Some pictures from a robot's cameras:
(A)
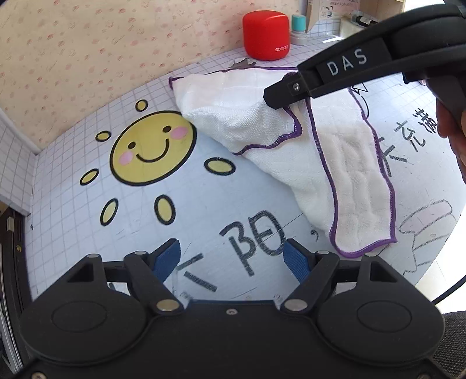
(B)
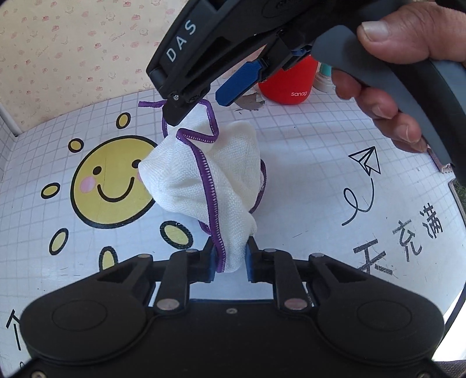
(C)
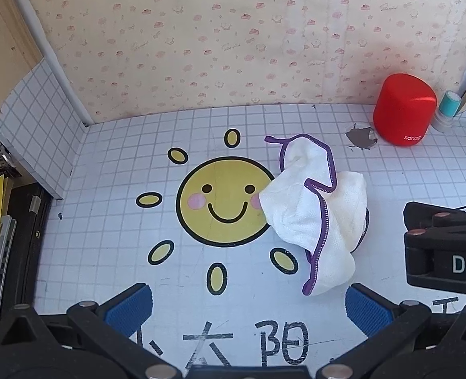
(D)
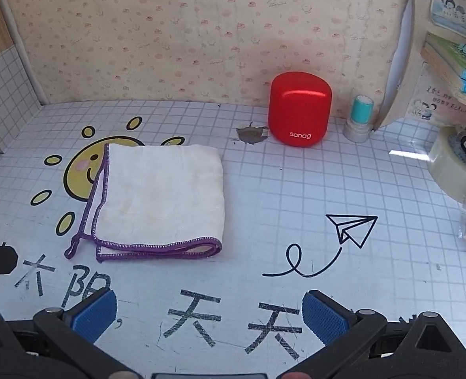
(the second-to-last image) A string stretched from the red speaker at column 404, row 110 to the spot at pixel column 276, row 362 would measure 30.7 centimetres.
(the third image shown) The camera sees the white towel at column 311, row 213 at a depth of 23.7 centimetres.
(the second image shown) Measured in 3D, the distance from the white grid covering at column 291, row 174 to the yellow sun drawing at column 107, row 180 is 19.4 centimetres.
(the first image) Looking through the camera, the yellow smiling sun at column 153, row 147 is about 23.9 centimetres away.
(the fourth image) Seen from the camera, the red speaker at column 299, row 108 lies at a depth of 32.2 centimetres.
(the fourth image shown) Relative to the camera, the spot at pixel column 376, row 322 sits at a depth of 7.7 centimetres.
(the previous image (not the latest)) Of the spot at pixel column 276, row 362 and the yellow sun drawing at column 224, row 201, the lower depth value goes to the spot at pixel column 276, row 362.
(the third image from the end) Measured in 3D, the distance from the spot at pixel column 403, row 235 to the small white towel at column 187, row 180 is 24.2 centimetres.
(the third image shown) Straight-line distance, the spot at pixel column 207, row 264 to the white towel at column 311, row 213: 12.0 centimetres.
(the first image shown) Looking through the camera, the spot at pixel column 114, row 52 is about 24.5 centimetres away.
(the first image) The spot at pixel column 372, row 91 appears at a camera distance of 25.2 centimetres.
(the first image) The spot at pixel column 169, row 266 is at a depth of 12.1 centimetres.
